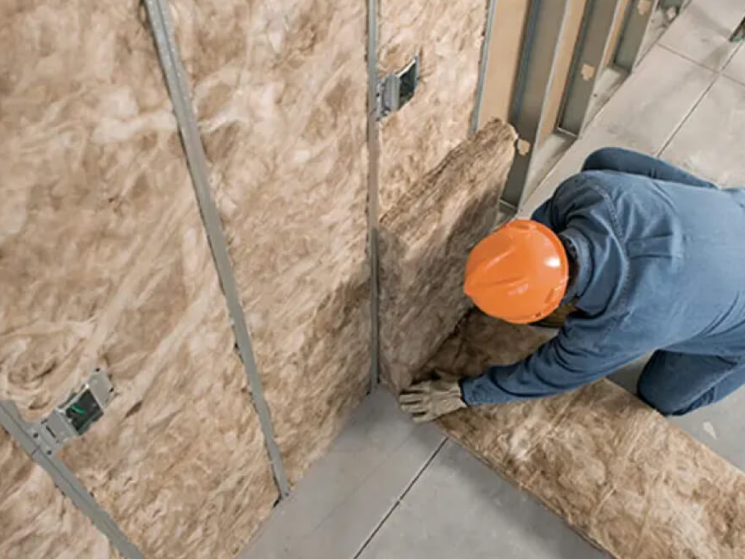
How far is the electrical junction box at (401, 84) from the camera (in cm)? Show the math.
Edges: (419, 55), (379, 120)
Real size ~ 21.4 cm
Size in the image = sqrt((419 - 379)**2 + (120 - 55)**2) = 76 px
Focal length ~ 780 px
Depth = focal length * real size / size in the image = 780 * 21.4 / 76 = 219.6 cm
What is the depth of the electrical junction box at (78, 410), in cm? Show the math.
Edges: (39, 444), (111, 381)
Real size ~ 21.3 cm
Size in the image = sqrt((111 - 39)**2 + (444 - 381)**2) = 96 px
Depth = focal length * real size / size in the image = 780 * 21.3 / 96 = 173.1 cm
